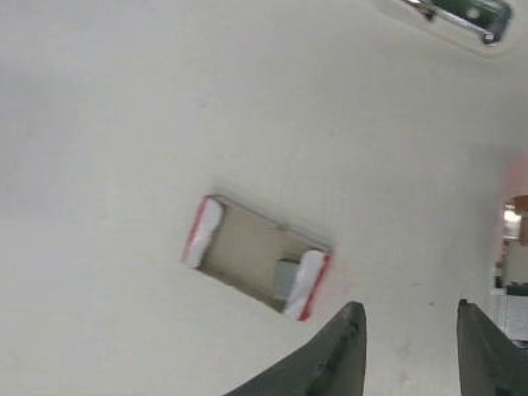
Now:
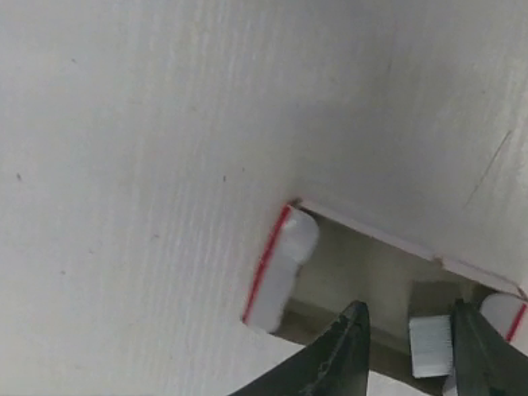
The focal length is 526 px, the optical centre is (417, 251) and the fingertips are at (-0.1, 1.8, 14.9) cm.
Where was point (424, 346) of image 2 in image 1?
[281, 281]
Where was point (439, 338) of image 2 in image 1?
[288, 275]
